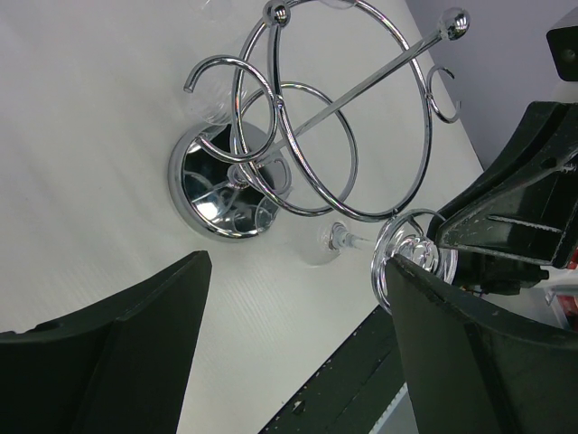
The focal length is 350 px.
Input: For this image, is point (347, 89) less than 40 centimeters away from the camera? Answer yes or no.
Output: No
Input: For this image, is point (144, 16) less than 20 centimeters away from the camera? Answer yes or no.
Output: No
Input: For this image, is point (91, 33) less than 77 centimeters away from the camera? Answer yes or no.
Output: Yes
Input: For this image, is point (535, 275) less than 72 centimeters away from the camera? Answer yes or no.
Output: Yes
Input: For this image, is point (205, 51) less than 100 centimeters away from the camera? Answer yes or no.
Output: Yes
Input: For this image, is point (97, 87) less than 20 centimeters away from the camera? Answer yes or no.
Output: No
